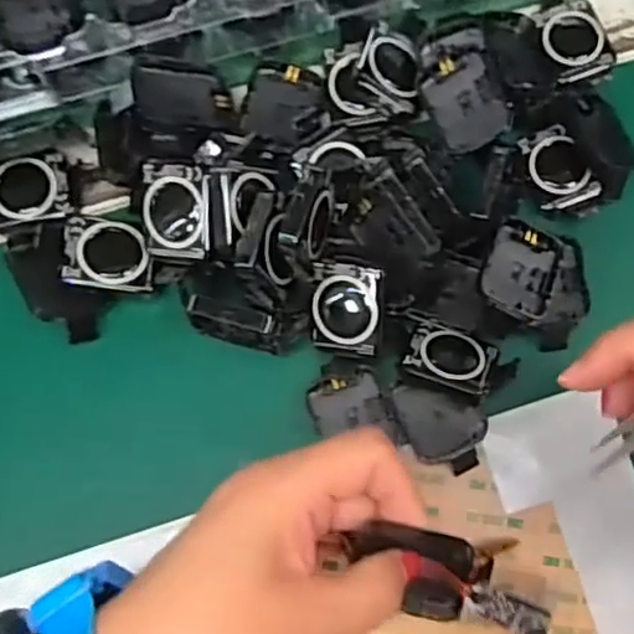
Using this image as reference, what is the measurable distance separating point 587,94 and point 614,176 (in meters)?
0.042

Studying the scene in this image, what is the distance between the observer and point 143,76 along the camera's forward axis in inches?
13.61

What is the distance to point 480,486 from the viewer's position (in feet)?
0.998

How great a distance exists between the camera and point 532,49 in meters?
0.352

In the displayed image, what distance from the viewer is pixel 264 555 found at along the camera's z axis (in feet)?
0.720

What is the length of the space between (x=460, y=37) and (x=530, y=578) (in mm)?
239

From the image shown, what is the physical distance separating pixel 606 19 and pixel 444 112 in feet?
0.337

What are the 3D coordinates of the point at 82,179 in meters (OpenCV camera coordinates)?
(-0.098, -0.057, 0.358)

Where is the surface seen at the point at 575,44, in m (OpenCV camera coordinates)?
(0.124, -0.126, 0.353)

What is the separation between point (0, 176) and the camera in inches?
14.22

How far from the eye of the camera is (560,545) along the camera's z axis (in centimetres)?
29.3

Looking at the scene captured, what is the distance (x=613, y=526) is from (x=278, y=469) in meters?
0.172

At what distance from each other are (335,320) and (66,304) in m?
0.112

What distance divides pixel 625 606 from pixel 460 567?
0.115 metres

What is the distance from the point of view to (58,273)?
1.100ft

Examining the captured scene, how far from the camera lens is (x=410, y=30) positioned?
1.153 ft

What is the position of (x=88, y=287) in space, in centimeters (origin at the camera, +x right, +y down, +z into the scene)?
(-9.3, -0.9, 33.7)

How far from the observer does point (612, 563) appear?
0.307 meters
